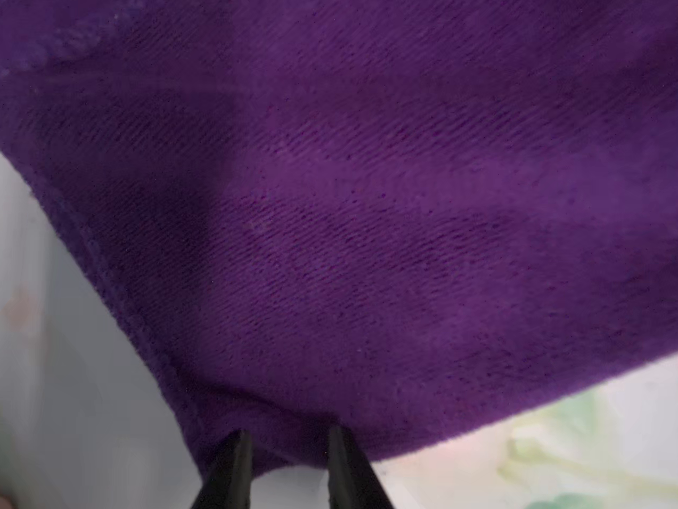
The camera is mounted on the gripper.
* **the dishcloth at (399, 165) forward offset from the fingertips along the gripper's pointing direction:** 13 mm
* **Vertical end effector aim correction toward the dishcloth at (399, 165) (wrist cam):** up
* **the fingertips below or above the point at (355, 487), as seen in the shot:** above
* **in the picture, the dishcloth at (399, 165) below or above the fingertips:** above
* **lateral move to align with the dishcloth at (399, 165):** 23 mm right
